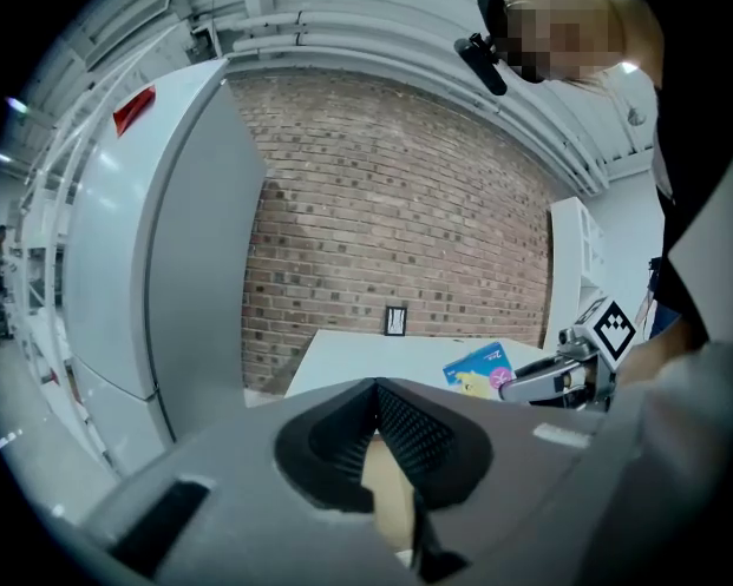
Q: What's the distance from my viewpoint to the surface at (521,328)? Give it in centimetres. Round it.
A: ~108 centimetres
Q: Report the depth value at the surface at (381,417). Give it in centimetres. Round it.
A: ~10 centimetres
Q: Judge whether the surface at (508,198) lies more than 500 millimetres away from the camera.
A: Yes
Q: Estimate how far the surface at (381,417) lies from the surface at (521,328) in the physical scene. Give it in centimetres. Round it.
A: ~152 centimetres
